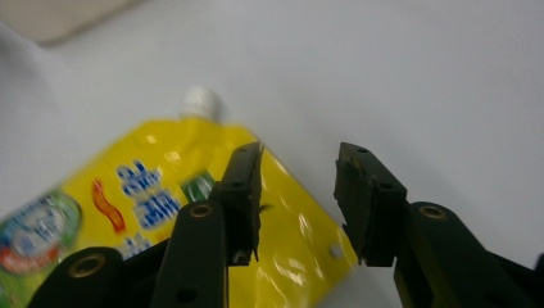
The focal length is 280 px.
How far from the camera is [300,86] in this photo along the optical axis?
0.663 feet

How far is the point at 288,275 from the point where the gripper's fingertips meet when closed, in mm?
62

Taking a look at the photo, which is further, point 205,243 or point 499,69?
point 499,69

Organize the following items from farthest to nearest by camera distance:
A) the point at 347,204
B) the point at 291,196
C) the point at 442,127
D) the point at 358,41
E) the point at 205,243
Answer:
the point at 358,41
the point at 442,127
the point at 291,196
the point at 347,204
the point at 205,243

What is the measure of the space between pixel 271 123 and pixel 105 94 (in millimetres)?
126

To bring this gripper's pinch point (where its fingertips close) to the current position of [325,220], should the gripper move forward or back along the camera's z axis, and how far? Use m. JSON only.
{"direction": "forward", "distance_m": 0.043}

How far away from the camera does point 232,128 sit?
0.18 m

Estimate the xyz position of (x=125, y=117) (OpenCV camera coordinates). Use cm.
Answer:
(-10.4, -2.6, 19.7)

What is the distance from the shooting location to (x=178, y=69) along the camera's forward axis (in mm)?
212

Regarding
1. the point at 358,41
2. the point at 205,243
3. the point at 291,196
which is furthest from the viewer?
the point at 358,41

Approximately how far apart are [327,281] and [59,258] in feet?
0.45

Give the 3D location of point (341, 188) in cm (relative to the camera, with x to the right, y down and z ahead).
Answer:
(2.5, 1.2, 9.8)

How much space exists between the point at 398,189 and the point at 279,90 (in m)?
0.14

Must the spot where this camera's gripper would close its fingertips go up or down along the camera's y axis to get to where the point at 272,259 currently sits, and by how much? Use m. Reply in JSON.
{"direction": "down", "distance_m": 0.048}

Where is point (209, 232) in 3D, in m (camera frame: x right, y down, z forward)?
(-0.014, 0.018, 0.063)

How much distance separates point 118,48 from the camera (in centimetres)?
22.4

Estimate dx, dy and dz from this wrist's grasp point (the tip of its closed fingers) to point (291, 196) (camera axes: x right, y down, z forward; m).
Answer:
(0.003, 0.018, 0.045)

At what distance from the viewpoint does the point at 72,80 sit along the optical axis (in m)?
0.21

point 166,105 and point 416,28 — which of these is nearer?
point 166,105

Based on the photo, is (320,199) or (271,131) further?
(271,131)

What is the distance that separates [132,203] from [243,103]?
96 millimetres

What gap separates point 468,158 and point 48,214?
0.820ft

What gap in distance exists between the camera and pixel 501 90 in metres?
0.20

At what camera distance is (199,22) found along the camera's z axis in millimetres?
232

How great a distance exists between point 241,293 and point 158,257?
0.09 m

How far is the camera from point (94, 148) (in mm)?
188

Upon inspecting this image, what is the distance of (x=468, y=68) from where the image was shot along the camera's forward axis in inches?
8.03
